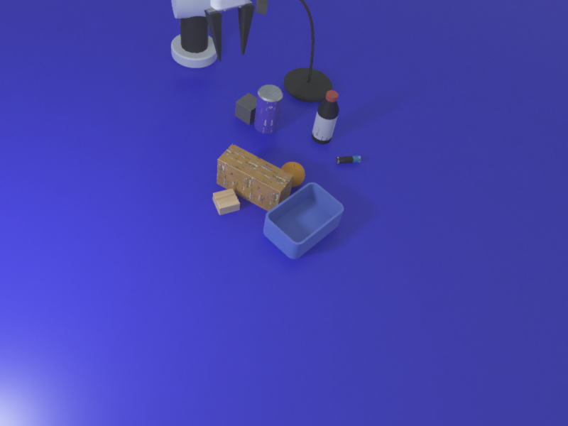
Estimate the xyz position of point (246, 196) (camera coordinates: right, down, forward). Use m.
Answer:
(-0.091, -0.041, 1.274)

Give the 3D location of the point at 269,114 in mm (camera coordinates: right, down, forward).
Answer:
(-38, -257, 1369)

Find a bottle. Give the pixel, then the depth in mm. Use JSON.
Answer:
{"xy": [326, 118], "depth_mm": 1360}

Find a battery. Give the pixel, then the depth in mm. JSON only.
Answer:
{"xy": [348, 159], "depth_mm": 1390}

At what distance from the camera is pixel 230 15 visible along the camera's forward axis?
1742 millimetres

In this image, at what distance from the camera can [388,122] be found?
59.95 inches

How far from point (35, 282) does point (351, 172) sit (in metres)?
0.795

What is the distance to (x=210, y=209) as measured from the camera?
1.254 metres

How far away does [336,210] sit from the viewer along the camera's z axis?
125.8cm

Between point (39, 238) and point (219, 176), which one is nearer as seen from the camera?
point (39, 238)

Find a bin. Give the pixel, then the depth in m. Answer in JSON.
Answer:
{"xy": [302, 220], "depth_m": 1.266}

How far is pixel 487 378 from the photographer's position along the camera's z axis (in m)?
1.087

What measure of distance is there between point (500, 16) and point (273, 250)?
4.564 feet

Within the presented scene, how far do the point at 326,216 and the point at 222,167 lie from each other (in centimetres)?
28.0

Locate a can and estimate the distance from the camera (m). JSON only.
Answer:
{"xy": [268, 108], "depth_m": 1.354}

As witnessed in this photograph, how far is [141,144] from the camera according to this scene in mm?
1349

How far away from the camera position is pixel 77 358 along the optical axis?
1.002m

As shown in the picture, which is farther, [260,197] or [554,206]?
[554,206]

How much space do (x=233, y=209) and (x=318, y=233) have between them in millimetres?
215

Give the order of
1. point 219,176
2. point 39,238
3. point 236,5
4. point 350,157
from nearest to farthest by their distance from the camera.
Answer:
point 236,5 < point 39,238 < point 219,176 < point 350,157

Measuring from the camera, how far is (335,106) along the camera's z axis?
4.411 ft
